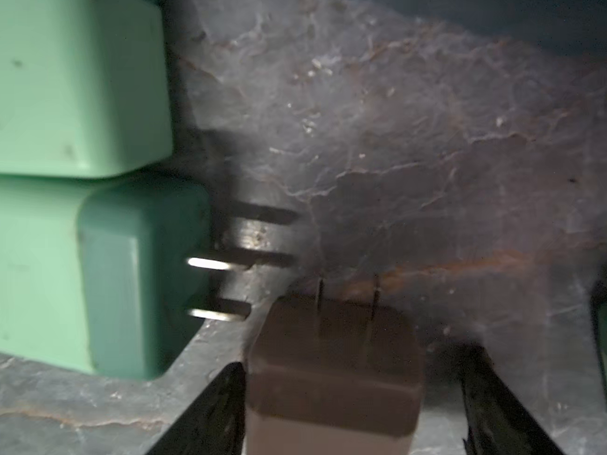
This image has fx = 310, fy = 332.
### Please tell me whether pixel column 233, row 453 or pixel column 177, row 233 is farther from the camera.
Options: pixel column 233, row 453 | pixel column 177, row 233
pixel column 233, row 453

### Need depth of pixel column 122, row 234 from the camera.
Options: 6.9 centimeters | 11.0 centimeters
6.9 centimeters

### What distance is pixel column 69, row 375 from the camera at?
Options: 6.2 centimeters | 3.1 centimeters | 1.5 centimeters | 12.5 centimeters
12.5 centimeters

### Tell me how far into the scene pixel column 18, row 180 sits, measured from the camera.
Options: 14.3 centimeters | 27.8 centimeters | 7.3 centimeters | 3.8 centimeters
7.3 centimeters

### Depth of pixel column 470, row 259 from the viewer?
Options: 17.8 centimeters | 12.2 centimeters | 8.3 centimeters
8.3 centimeters

